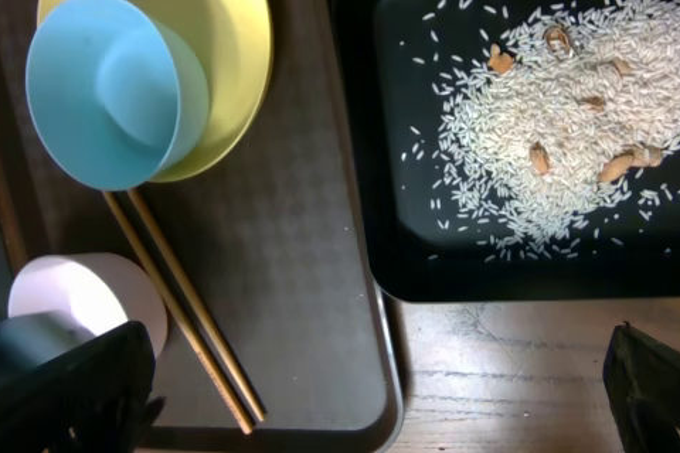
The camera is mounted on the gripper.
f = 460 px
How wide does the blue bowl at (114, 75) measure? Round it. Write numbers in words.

twelve centimetres

